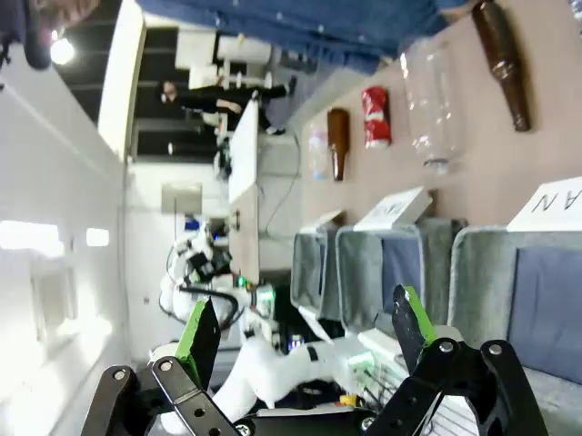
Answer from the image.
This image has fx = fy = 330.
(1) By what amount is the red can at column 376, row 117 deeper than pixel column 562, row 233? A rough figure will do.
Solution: About 0.37 metres.
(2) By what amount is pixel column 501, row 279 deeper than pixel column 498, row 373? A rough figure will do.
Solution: About 0.30 metres.
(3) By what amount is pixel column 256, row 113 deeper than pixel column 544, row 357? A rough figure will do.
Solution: About 1.81 metres.
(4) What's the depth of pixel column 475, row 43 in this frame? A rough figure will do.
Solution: The depth is 0.43 metres.
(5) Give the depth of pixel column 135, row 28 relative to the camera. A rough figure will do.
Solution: It's about 5.35 metres away.
